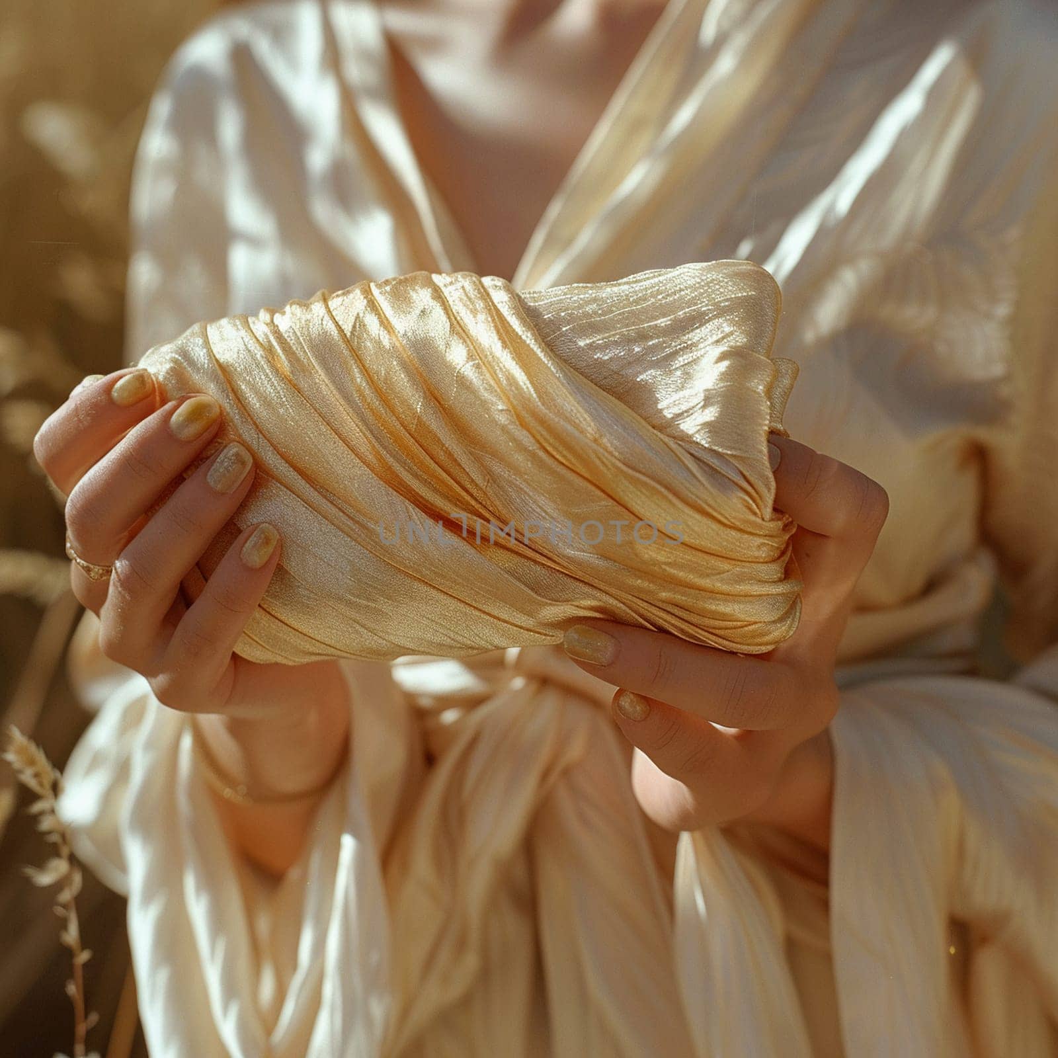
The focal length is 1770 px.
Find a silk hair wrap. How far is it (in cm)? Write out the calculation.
Position in the image: (507, 463)
Endpoints: (168, 394), (766, 463)
Size in pixels = √((766 - 168)² + (463 - 394)²) = 602 px
Physical size ≈ 20.0 cm
Depth = focal length · physical size / size in pixels = 1770 · 20.0 / 602 = 58.8 cm
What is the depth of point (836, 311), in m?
0.76
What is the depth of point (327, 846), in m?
0.74
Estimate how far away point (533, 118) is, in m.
0.84
